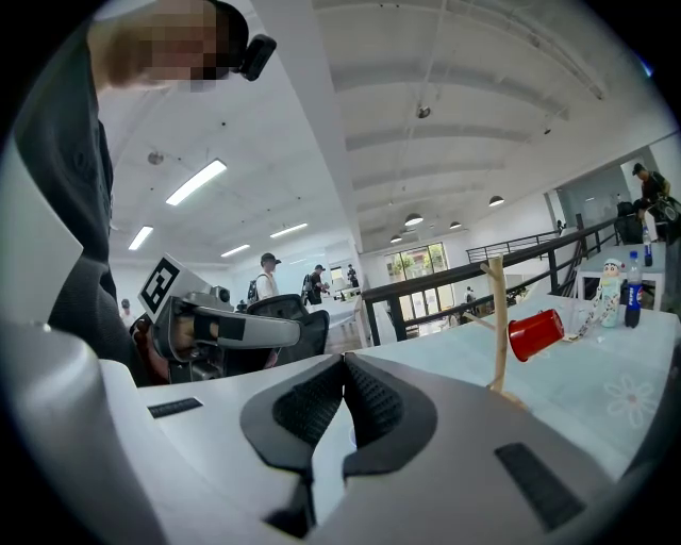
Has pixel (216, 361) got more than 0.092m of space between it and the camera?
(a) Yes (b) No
(a)
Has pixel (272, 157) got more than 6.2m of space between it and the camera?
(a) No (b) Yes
(a)
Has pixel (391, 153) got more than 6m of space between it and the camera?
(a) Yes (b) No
(b)
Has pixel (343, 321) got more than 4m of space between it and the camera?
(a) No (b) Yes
(a)
